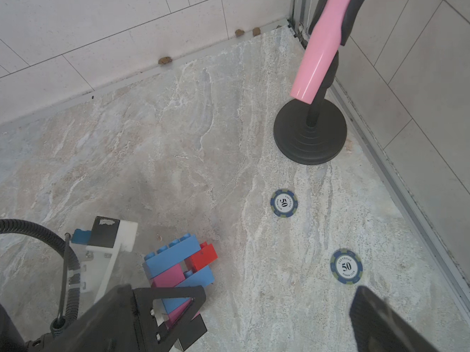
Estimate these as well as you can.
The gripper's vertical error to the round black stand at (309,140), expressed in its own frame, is 5.2 cm down.
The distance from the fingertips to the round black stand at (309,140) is 30.4 cm.
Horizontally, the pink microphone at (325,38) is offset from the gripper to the right.
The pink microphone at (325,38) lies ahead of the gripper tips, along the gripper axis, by 16.3 cm.
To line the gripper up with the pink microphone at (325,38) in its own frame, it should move 7.2 cm right and 8.4 cm up.
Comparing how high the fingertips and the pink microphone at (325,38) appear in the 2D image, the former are lower.
